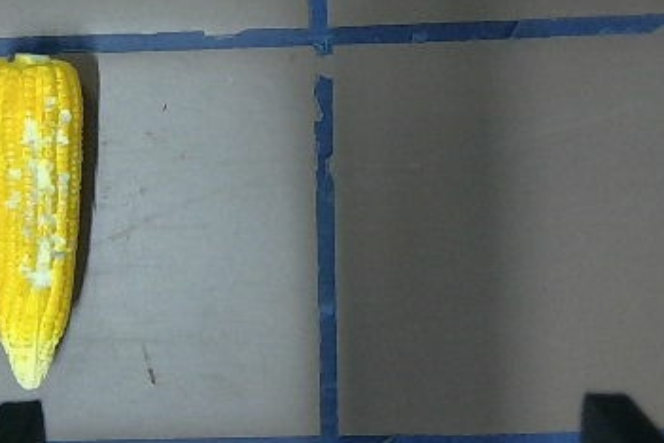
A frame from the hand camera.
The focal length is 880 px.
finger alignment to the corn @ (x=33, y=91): Left by 12 cm, then up by 3 cm.
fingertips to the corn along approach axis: 29 cm.
